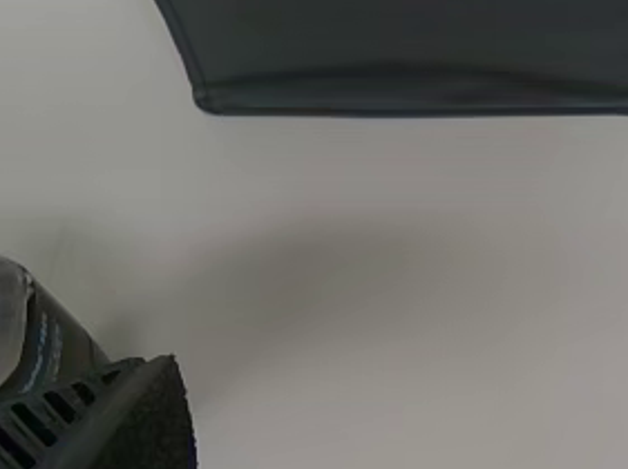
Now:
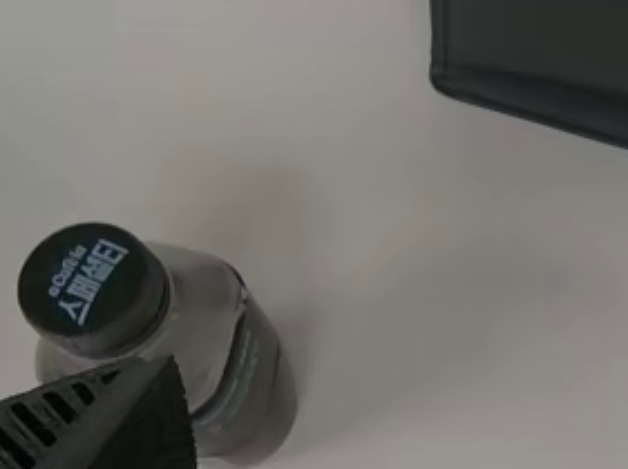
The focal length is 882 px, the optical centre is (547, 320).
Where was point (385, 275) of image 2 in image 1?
[192, 277]
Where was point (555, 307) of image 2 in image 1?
[352, 263]
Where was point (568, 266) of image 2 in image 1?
[356, 227]
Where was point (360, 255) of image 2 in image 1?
[166, 266]
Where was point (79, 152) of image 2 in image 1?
out of view
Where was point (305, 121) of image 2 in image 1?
[90, 168]
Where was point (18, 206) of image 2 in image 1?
out of view
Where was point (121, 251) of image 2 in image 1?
out of view
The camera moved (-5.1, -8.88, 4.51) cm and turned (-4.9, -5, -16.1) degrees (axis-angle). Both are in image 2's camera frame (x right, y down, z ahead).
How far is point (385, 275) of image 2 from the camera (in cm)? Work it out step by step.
In image 1: (192, 277)
Lens distortion: small
With the camera's turn undone = (192, 277) rotated by (4.9, 5, 16.1) degrees = (309, 119)
Disparity in y = 119 - 275 = -156 px
Pixels from centre = 119 - 320 = -201 px
Depth = (focal length * move down - pixels from centre * move ahead) / disparity = (882 * (-8.88) - (-201) * 4.51) / (-156) = (-7832.16 - (-906.51)) / (-156) = -6925.65 / (-156) = 44.4 cm
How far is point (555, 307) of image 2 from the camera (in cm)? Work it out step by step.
In image 1: (352, 263)
Lens distortion: small
With the camera's turn undone = (352, 263) rotated by (4.9, 5, 16.1) degrees = (462, 148)
Disparity in y = 148 - 307 = -159 px
Pixels from centre = 148 - 320 = -172 px
Depth = (focal length * move down - pixels from centre * move ahead) / disparity = (882 * (-8.88) - (-172) * 4.51) / (-159) = (-7832.16 - (-775.72)) / (-159) = -7056.44 / (-159) = 44.4 cm
